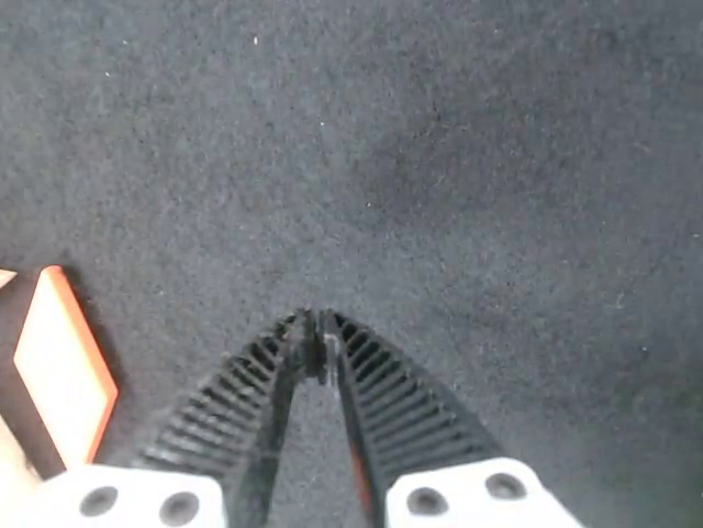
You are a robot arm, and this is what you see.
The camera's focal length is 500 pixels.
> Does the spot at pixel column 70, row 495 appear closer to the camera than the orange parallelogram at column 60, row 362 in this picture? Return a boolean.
true
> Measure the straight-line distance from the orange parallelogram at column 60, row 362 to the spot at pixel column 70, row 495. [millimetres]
110 mm
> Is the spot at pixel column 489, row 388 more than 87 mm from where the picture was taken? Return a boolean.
true
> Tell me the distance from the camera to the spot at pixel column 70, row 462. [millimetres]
173 mm
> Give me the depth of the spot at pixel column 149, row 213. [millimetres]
165 mm
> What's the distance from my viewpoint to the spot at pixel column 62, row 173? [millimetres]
165 mm
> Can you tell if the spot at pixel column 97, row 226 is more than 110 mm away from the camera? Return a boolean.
true
